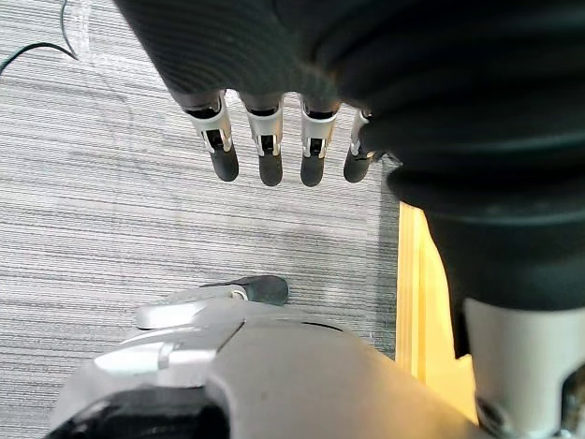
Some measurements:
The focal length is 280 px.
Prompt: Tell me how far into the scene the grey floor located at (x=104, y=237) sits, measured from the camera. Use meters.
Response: 0.57

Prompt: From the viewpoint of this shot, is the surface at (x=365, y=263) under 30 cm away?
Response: no

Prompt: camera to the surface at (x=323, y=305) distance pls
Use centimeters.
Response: 60

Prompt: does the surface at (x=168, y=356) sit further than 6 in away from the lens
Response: no

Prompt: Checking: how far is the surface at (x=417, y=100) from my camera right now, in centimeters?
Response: 5

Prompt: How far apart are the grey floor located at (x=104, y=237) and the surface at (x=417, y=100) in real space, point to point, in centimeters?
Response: 65

